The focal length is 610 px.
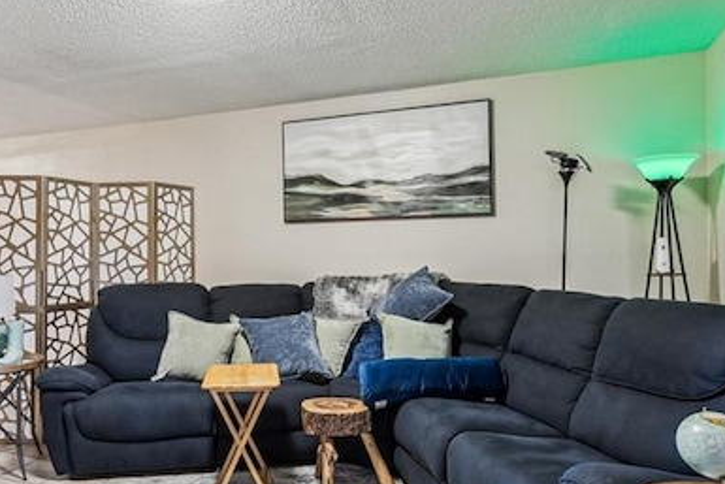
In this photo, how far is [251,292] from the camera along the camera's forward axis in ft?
13.1

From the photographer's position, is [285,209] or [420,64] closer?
[420,64]

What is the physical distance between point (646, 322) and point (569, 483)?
3.17 feet

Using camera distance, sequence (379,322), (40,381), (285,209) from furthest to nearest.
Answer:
(285,209), (379,322), (40,381)

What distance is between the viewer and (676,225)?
12.8ft

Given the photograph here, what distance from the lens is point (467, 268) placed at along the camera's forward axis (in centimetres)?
433

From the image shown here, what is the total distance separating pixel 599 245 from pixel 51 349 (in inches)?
145

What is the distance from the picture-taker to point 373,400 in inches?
124

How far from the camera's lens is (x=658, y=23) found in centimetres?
340

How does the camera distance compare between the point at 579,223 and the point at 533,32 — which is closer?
the point at 533,32

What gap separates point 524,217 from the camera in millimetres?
4211

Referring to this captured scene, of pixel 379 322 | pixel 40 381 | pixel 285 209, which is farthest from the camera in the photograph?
pixel 285 209

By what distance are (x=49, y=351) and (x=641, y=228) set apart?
3.94 meters

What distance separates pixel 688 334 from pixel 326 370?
1955mm

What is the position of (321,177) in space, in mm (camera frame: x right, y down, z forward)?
(-326, -483, 4585)

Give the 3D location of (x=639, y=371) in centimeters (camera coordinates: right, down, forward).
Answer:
(103, 49, 245)

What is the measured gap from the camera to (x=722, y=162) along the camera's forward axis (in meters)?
3.69

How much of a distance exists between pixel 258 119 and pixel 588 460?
3440mm

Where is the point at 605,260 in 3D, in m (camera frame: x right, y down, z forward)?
(1.51, 0.12, 4.05)

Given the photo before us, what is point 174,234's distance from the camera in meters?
4.69

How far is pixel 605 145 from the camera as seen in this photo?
13.3ft

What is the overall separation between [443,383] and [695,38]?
241cm

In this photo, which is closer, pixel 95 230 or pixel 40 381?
pixel 40 381
